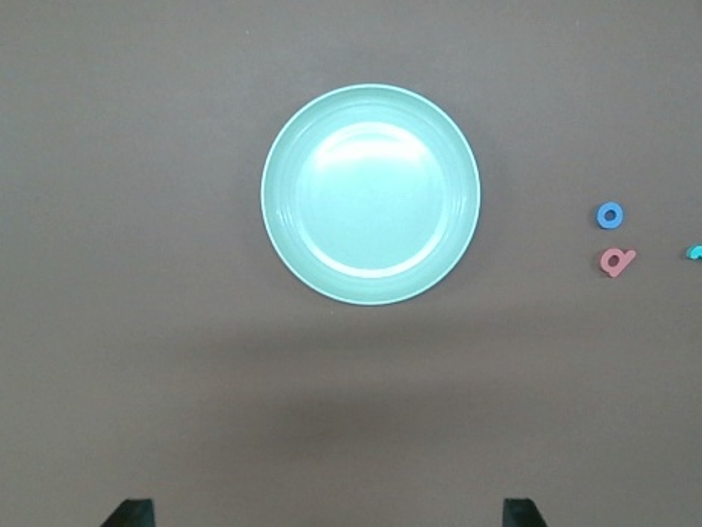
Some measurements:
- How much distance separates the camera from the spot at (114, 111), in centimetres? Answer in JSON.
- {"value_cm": 55.6}
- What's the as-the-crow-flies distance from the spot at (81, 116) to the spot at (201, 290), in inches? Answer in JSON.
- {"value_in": 7.7}
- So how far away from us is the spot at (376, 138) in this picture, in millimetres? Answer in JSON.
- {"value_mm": 548}
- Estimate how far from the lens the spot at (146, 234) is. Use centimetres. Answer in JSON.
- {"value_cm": 56.8}
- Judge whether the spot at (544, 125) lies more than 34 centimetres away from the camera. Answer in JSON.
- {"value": true}
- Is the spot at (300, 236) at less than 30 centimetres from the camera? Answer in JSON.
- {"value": false}
